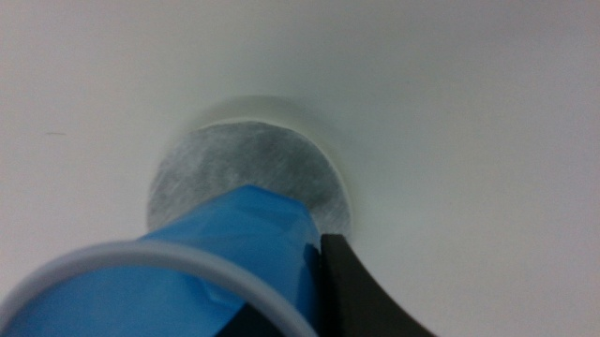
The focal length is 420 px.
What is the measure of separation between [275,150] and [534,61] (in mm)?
95

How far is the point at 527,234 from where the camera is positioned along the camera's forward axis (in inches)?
6.05

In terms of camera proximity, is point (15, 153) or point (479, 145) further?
point (15, 153)

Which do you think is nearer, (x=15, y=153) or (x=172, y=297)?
(x=172, y=297)

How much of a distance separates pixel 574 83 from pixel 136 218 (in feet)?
0.545

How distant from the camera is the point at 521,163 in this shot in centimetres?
15.1

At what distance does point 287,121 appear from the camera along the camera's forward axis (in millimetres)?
156

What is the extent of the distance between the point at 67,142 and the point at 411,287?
0.146 m

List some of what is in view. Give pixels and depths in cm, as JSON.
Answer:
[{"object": "cup mat", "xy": [244, 168], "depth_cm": 15.6}]

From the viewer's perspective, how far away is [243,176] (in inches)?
6.13

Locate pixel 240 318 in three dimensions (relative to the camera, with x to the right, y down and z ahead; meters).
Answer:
(-0.010, 0.028, 0.079)

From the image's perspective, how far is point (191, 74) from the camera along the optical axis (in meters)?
0.161

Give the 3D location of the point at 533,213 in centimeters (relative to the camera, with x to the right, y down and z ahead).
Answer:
(8.6, 1.6, 15.3)

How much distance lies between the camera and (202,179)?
0.521 ft

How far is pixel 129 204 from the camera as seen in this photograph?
167 mm

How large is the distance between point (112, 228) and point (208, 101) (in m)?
0.064

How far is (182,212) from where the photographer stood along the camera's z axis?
0.161 meters

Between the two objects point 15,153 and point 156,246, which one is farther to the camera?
point 15,153
